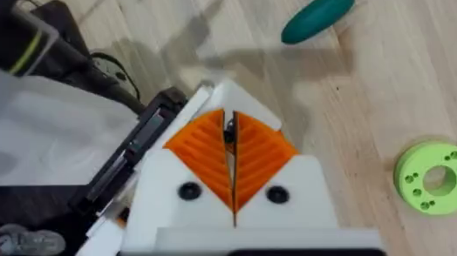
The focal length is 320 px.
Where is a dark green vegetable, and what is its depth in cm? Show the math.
Pixel: (319, 16)
Edge pixels: (308, 3), (327, 28)
Size in the image = √((327 - 308)² + (28 - 3)²) = 31 px
Real size ≈ 3.5 cm
Depth = focal length × real size / size in the image = 320 × 3.5 / 31 = 36.1 cm
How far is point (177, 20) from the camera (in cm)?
38.9
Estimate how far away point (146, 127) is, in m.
0.210
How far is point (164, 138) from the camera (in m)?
0.208
